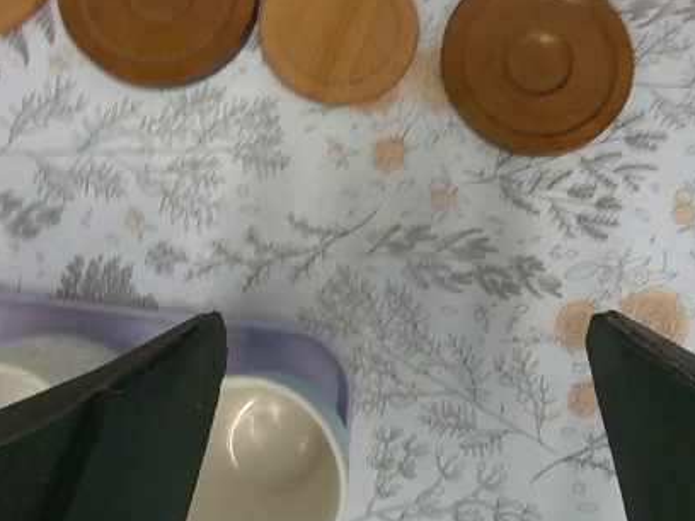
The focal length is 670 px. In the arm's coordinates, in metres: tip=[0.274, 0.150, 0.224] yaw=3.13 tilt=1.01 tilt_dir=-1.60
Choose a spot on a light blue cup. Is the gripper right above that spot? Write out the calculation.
Light blue cup: pixel (254, 484)
Going straight down, the gripper lands at: (398, 335)
Gap right in the picture ≈ -0.074 m
Gap up in the picture ≈ -0.078 m
Picture right, in the arm's axes = (cos(yaw), sin(yaw)) = (cos(3.13), sin(3.13)) = (-1.000, 0.012)
Picture up, in the arm's axes = (-sin(yaw), cos(yaw)) = (-0.012, -1.000)
Move = gap right × picture right + gap up × picture up = -0.074 × (-1.000, 0.012) + (-0.078) × (-0.012, -1.000) = (0.075, 0.077) m
New position = tip + move = (0.274, 0.150) + (0.075, 0.077) = (0.349, 0.227) m
Distance to move = √(0.075² + 0.077²) = 0.107 m
Lined up (within 0.02 m)? 0.107 ≥ 0.02, so no
